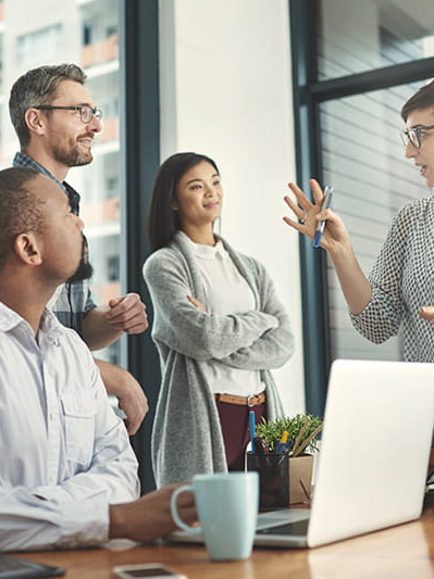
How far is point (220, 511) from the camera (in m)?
0.96
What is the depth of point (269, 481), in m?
1.40
